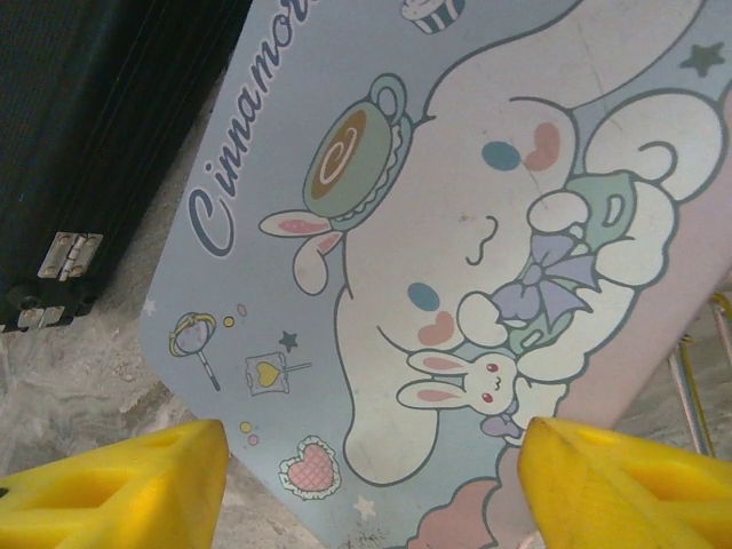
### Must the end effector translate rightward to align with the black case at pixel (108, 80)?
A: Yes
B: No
B

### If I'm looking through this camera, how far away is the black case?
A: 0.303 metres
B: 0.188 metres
B

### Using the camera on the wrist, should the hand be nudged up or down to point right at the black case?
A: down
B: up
B

